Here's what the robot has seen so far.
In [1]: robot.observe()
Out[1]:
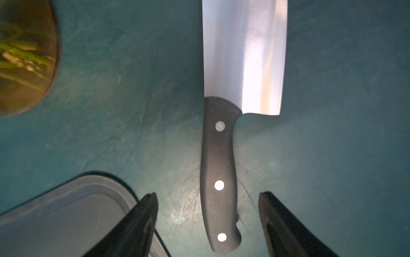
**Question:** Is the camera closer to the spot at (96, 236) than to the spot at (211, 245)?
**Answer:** No

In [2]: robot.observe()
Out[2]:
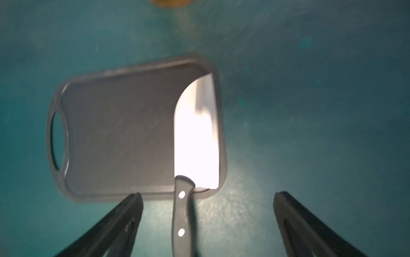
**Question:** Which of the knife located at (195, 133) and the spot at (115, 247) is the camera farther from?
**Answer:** knife located at (195, 133)

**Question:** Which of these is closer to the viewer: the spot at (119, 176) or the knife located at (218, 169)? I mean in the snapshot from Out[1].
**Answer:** knife located at (218, 169)

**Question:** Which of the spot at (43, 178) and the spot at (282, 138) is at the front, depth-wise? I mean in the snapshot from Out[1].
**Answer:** spot at (282, 138)

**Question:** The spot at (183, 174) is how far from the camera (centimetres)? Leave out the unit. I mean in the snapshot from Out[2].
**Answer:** 22.4

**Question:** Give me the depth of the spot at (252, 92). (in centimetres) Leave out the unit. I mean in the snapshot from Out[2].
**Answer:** 21.5

